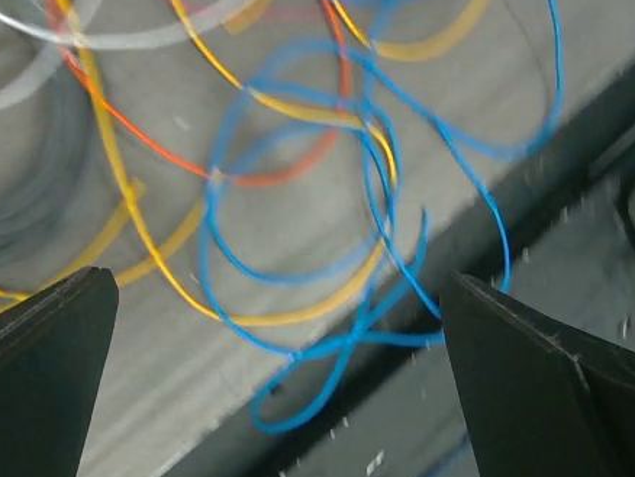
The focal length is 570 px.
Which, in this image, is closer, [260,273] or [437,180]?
[260,273]

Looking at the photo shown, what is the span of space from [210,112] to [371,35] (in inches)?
3.00

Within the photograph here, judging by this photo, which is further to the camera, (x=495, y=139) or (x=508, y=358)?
(x=495, y=139)

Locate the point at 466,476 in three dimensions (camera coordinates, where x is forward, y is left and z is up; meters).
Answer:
(0.302, -0.076, -0.123)

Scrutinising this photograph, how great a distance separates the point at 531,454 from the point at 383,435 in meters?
0.191

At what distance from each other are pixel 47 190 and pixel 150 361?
0.262 feet

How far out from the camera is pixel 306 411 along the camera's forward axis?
0.881 feet

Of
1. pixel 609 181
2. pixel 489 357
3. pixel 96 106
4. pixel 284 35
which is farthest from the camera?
pixel 609 181

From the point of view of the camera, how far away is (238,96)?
0.727ft

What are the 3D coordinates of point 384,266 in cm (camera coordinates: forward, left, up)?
(26.4, -3.1, -1.2)

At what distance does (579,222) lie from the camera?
0.989 ft

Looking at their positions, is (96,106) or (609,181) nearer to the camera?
(96,106)

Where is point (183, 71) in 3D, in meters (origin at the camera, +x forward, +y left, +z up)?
(0.212, 0.051, 0.064)

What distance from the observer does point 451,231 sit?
0.275 meters

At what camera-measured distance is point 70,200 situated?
0.663 ft

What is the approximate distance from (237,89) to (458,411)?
0.193 m

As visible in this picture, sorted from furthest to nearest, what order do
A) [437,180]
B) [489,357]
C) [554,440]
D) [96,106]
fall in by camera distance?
[437,180]
[96,106]
[489,357]
[554,440]

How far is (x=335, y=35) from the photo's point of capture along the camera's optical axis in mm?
231

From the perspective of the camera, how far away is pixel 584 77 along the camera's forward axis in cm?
28.5

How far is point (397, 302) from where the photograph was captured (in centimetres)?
27.2

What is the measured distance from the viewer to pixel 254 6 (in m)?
0.216

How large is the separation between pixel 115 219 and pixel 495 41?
0.609 feet

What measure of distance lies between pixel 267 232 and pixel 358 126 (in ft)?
0.196
